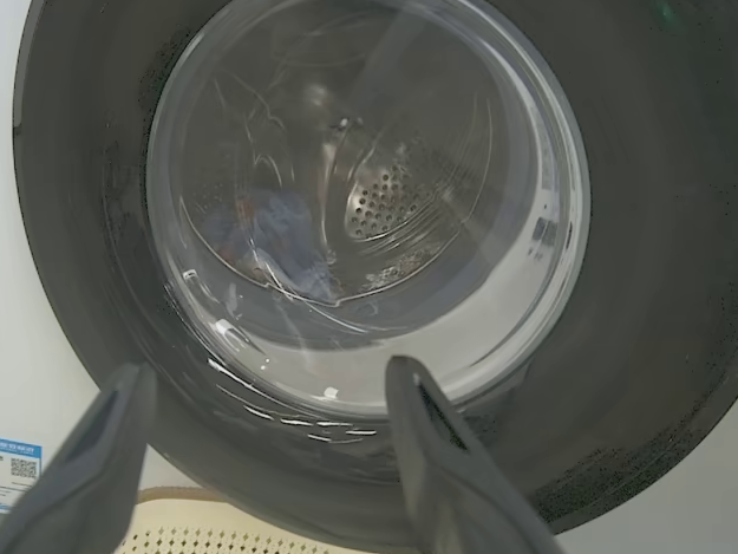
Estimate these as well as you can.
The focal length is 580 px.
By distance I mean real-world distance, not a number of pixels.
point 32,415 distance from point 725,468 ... 114.2 centimeters
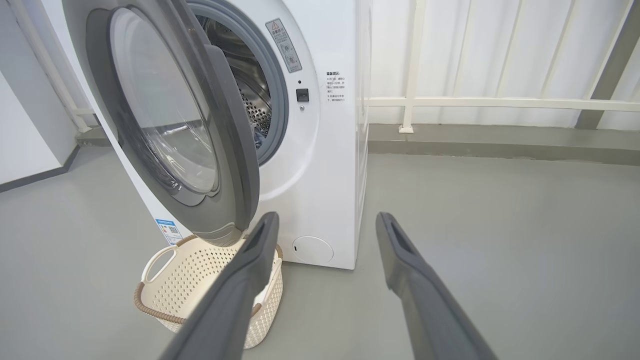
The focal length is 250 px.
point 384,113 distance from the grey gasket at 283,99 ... 88.1 centimeters
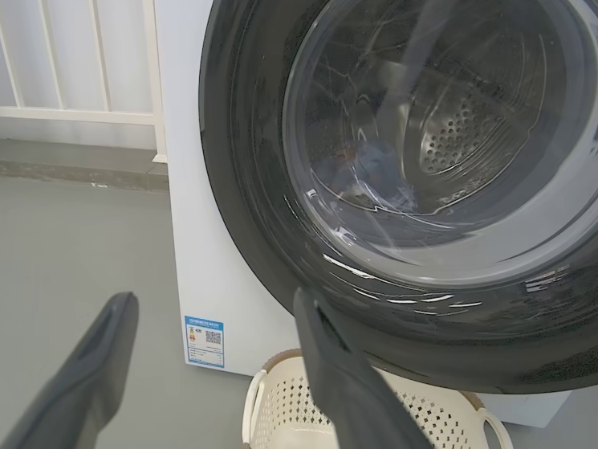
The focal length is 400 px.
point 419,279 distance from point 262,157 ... 22.6 centimeters
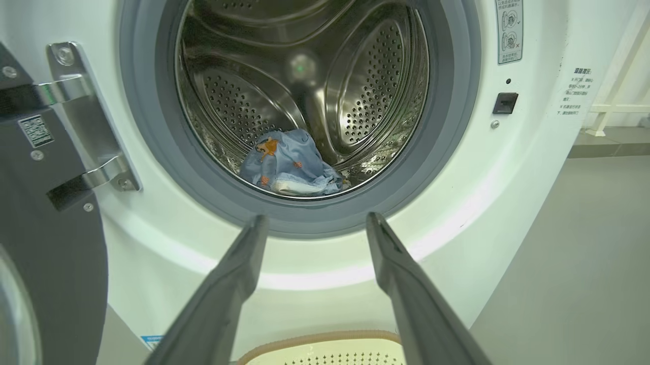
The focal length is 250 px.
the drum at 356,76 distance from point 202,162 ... 36.2 centimeters
